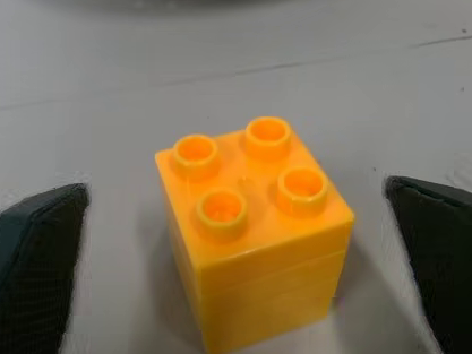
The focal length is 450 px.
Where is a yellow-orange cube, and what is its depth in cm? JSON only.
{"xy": [252, 216], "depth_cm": 8.9}
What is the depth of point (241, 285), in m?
0.09
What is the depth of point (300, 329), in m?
0.11
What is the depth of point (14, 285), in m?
0.06
